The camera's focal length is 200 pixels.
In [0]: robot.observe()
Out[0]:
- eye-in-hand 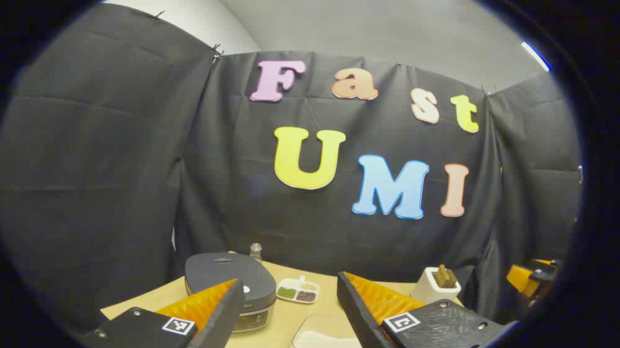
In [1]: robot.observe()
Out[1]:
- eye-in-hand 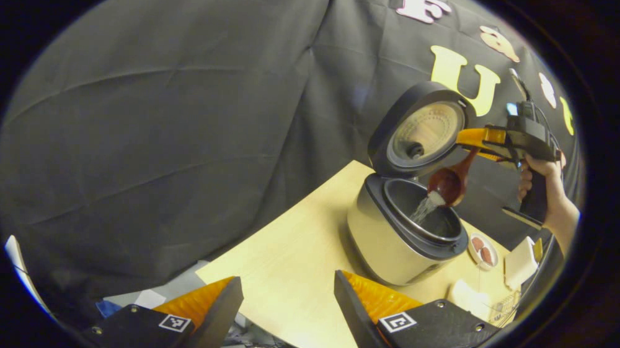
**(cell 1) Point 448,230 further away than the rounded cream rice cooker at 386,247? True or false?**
true

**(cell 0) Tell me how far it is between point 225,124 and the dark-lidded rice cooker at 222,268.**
around 898 mm

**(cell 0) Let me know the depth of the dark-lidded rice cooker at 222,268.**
around 499 mm

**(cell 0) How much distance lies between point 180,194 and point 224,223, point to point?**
around 347 mm

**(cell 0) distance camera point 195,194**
around 1020 mm

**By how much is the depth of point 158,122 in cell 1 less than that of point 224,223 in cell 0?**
561 mm

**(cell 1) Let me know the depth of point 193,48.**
around 423 mm

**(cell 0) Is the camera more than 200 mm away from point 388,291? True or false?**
false

